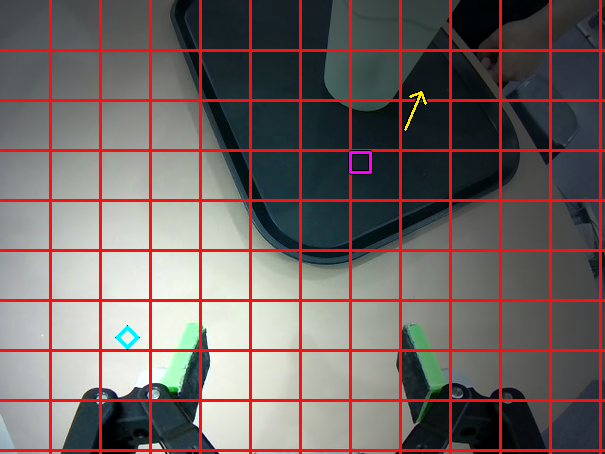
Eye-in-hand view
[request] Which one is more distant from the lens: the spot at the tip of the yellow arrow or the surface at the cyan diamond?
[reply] spot at the tip of the yellow arrow
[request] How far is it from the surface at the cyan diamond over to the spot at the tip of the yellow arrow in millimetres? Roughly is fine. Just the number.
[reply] 333
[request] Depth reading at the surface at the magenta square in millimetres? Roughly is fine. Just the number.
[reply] 273
